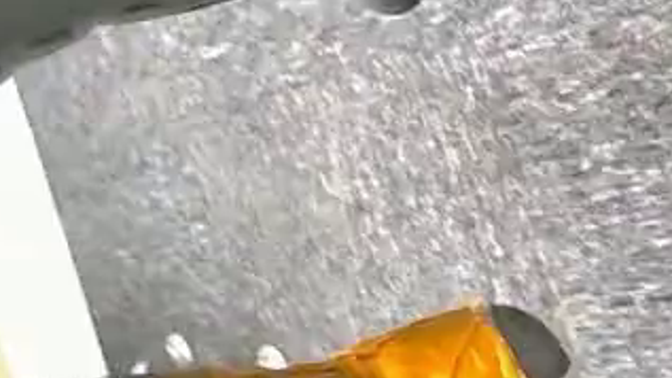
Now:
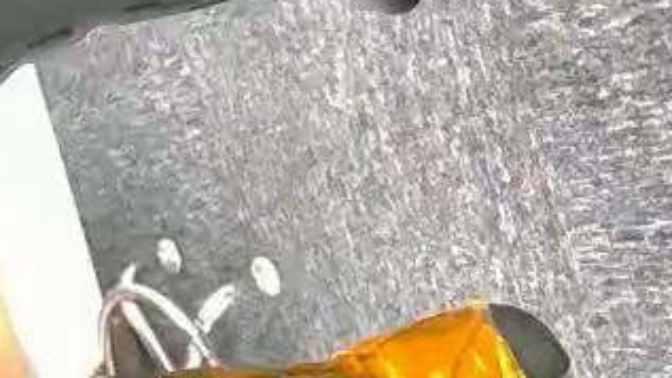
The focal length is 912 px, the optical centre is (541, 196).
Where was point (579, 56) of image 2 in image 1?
[560, 130]
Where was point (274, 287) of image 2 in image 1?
hidden
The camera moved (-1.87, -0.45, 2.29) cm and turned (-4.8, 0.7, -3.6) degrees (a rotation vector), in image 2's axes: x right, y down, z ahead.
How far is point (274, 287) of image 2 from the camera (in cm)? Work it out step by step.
Same point in image 1: hidden, so can't triangulate
Depth ≈ 102.7 cm
